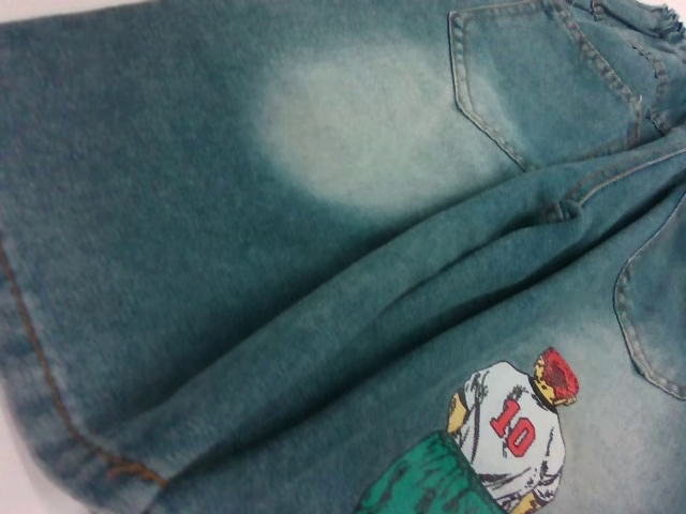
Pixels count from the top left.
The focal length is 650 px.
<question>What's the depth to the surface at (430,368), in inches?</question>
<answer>9.8 inches</answer>
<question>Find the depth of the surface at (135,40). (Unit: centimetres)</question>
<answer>25.6 centimetres</answer>
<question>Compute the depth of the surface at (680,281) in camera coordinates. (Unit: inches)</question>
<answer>14.5 inches</answer>
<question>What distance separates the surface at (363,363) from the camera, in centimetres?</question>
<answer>23.6 centimetres</answer>
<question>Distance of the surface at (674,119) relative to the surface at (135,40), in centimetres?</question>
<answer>34.3 centimetres</answer>
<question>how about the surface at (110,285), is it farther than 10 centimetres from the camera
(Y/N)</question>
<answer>Y</answer>
